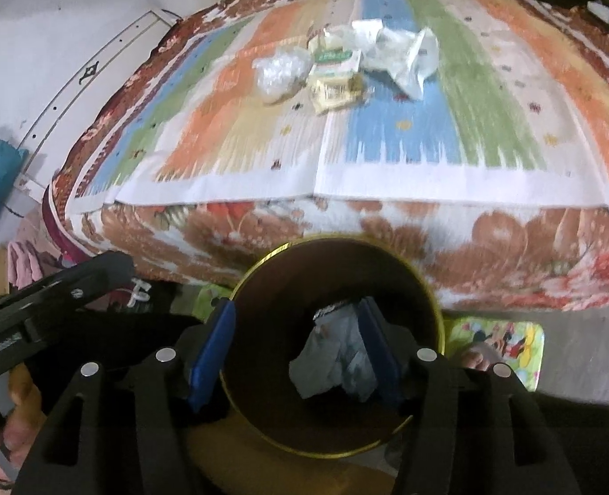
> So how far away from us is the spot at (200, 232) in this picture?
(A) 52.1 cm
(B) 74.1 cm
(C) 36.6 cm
(C) 36.6 cm
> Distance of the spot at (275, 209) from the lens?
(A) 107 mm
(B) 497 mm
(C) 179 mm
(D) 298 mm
(D) 298 mm
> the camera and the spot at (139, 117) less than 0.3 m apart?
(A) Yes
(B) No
(B) No
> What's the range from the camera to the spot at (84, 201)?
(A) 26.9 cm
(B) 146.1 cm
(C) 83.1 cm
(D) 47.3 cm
(D) 47.3 cm
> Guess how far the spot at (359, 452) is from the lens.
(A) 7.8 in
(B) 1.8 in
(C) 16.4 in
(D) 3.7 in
(A) 7.8 in
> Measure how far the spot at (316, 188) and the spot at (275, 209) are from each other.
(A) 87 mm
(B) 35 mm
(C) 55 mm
(C) 55 mm
